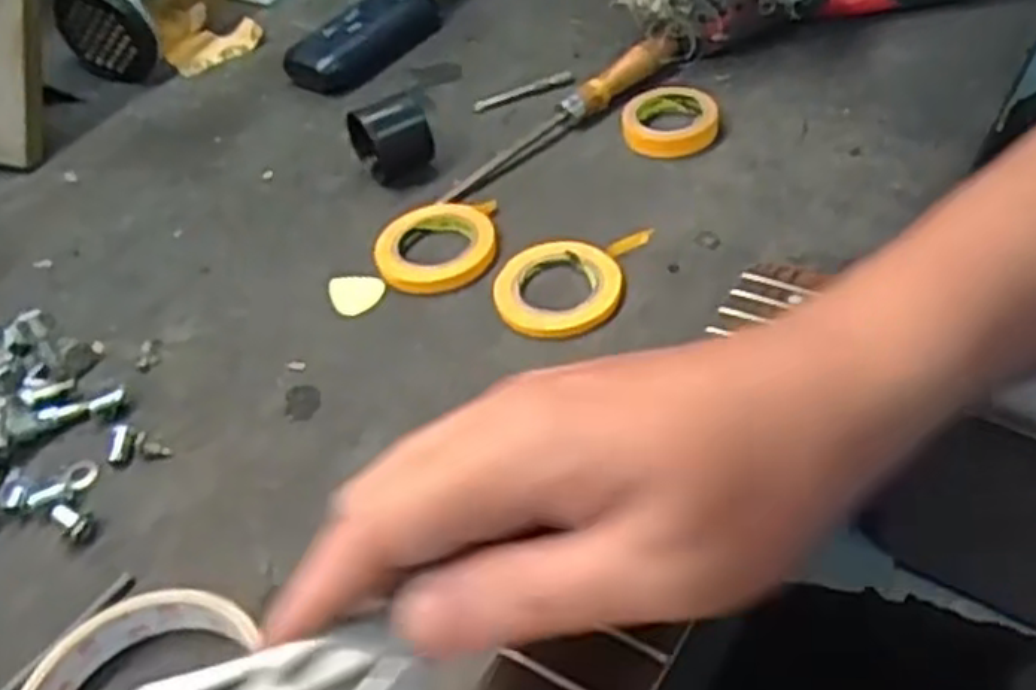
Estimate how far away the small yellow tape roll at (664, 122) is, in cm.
55.4
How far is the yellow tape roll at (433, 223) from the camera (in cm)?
50.2
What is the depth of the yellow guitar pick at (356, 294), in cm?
48.5
